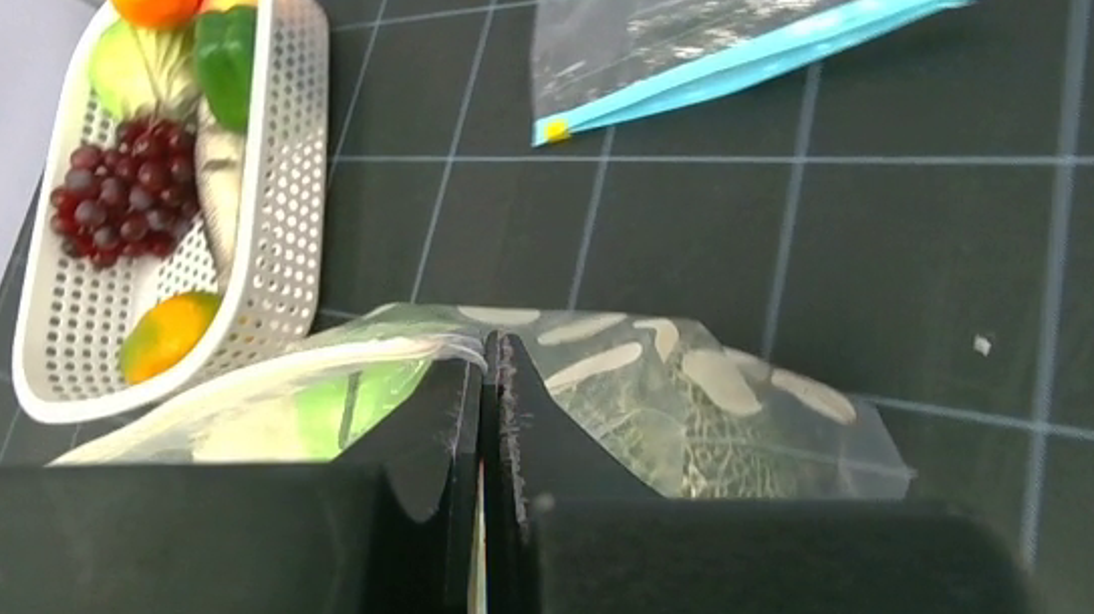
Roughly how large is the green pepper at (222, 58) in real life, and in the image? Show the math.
Physical size ~ 7.2 cm
Opposite edges: (217, 118), (226, 11)
Apparent size = sqrt((226 - 217)**2 + (118 - 11)**2) = 107 px
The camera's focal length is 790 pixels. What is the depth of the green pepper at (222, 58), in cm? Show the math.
Depth = focal length * physical size / apparent size = 790 * 7.2 / 107 = 53.2 cm
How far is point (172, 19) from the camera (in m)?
0.57
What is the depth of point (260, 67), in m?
0.49
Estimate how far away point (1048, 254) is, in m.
0.31
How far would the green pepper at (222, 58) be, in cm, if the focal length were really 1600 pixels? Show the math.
Depth = focal length * physical size / apparent size = 1600 * 7.2 / 107 = 107.7 cm
